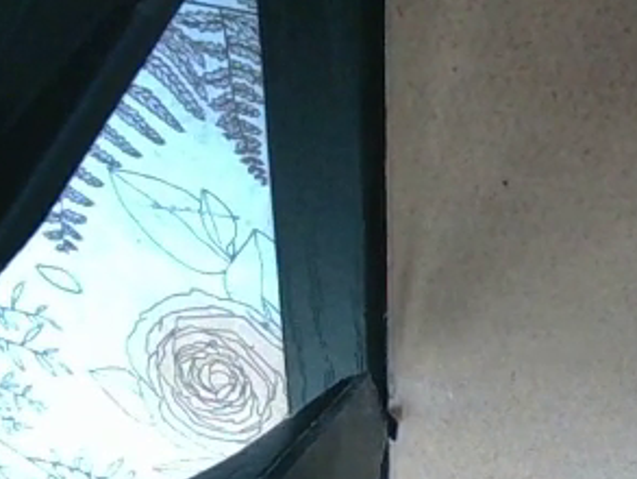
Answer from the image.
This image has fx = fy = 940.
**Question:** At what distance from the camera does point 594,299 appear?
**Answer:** Around 0.15 meters.

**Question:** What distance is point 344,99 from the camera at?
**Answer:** Around 0.14 meters.

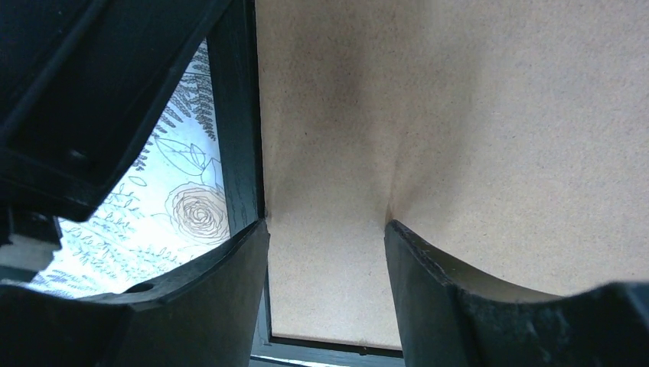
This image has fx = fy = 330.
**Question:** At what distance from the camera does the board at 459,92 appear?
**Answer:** Around 0.12 meters.

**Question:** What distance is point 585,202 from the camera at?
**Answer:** Around 0.14 meters.

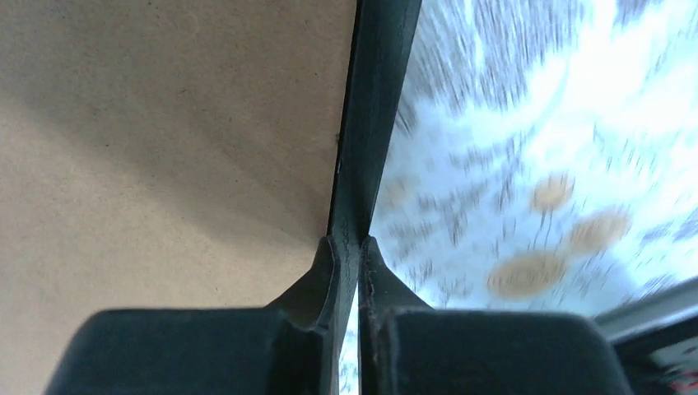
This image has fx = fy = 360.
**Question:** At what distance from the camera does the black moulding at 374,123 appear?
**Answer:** Around 0.12 meters.

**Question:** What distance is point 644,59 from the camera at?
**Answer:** Around 0.12 meters.

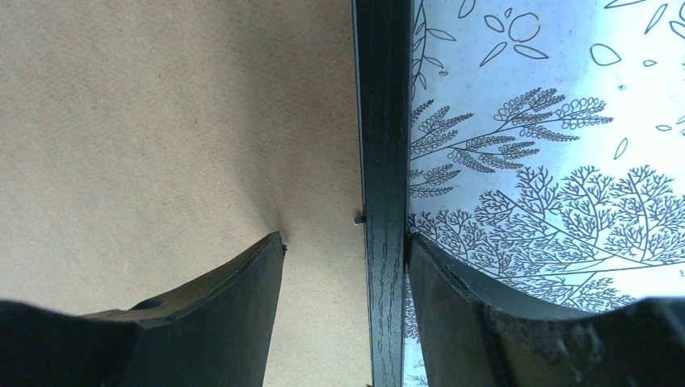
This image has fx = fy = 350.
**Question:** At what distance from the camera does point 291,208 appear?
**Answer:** Around 0.15 meters.

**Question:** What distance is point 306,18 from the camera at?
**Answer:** Around 0.11 meters.

